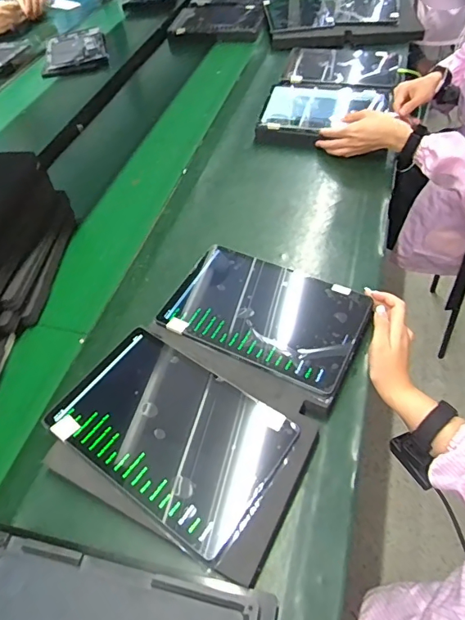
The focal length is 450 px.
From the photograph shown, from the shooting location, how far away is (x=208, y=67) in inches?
47.71

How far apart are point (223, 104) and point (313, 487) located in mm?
889

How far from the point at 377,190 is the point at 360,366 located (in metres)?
0.388

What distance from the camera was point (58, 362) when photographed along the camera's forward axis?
65.1 centimetres

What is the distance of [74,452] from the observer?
0.510 meters

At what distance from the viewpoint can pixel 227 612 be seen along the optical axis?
41.2 cm

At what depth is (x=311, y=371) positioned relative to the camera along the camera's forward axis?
22.11 inches

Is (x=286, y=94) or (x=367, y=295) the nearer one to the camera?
(x=367, y=295)

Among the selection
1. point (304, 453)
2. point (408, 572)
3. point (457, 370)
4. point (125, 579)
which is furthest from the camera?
point (457, 370)

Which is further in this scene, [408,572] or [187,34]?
[187,34]

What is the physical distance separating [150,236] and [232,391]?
0.355 meters

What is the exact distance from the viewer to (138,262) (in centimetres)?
74.5

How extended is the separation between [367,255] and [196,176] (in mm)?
366

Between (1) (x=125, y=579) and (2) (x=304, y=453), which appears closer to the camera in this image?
(1) (x=125, y=579)

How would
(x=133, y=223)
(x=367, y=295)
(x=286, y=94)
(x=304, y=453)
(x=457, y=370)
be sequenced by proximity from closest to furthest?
(x=304, y=453) → (x=367, y=295) → (x=133, y=223) → (x=286, y=94) → (x=457, y=370)

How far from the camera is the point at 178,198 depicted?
843mm

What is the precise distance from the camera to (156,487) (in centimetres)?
48.1

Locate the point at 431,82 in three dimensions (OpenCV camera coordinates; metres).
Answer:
(0.405, -0.465, 0.926)

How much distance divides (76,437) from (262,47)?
1.154m

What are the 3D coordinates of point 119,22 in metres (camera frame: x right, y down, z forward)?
(-0.410, -1.041, 1.642)

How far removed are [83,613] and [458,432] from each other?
436 millimetres

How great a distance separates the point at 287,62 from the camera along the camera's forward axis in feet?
3.860

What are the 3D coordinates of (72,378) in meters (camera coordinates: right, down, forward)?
(-0.220, 0.094, 0.625)
